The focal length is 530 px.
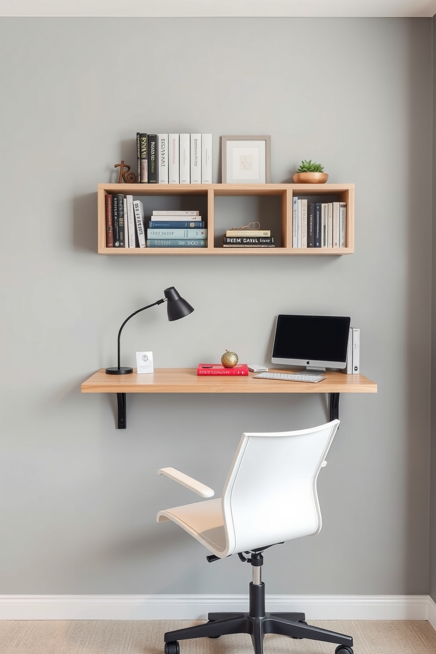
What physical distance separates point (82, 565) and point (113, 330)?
1.10 meters

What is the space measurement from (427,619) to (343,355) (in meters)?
1.31

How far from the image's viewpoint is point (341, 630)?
2355 millimetres

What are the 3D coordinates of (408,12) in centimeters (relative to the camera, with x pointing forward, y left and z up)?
(235, -84, 139)

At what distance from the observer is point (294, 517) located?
1896 mm

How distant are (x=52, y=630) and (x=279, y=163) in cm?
232

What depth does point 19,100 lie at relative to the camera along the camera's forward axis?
2395 millimetres

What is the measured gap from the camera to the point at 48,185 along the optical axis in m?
2.41

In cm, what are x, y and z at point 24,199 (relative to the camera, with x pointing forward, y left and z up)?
(241, 88, 58)

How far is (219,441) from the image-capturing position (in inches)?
96.7

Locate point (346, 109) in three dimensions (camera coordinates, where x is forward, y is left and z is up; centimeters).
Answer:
(242, -59, 99)

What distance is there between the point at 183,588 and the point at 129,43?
2.50 meters

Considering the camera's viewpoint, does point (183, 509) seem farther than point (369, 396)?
No

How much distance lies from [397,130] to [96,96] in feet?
4.52

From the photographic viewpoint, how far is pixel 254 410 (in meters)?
2.45

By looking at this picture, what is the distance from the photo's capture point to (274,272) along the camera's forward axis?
2445 millimetres

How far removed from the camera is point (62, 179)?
7.91ft

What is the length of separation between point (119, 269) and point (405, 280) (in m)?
1.31

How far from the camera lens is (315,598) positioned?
8.08 ft
